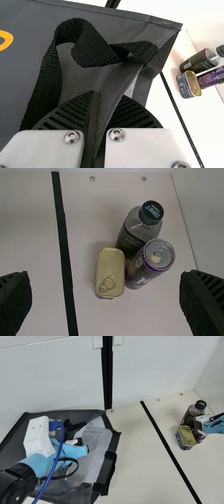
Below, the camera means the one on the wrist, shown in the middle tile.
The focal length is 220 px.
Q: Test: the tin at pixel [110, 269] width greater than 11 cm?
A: No.
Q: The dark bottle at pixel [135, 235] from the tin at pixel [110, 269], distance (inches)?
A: Looks like 3.5 in.
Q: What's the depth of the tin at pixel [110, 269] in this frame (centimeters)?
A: The depth is 43.8 cm.
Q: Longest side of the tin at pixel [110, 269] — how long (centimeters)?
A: It measures roughly 10.2 cm.
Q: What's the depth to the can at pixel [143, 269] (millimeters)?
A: About 364 mm.
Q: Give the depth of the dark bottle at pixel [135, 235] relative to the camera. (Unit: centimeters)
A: 39.5 cm from the camera.
